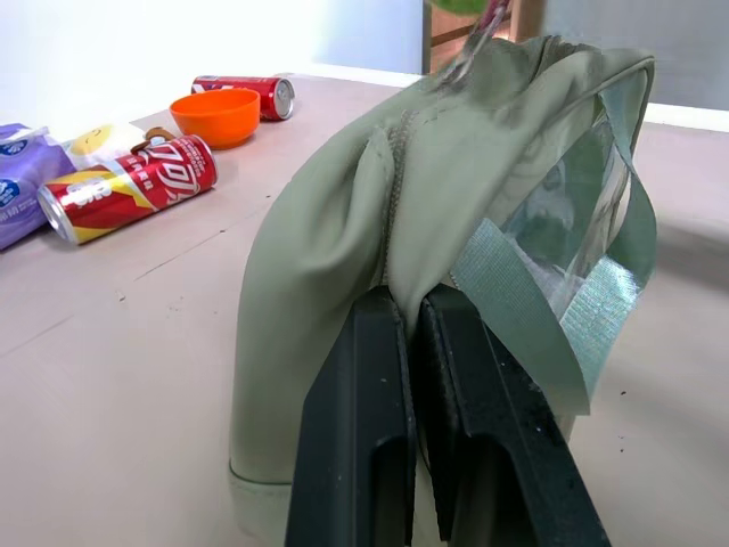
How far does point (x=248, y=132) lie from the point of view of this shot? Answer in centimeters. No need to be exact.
53 cm
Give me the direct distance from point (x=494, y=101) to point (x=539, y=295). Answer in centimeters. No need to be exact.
6 cm
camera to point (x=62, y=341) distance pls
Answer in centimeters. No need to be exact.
28 cm
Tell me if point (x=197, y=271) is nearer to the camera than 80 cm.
Yes
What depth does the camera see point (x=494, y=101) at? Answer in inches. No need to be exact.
5 in
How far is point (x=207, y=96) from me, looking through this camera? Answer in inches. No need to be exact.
22 in
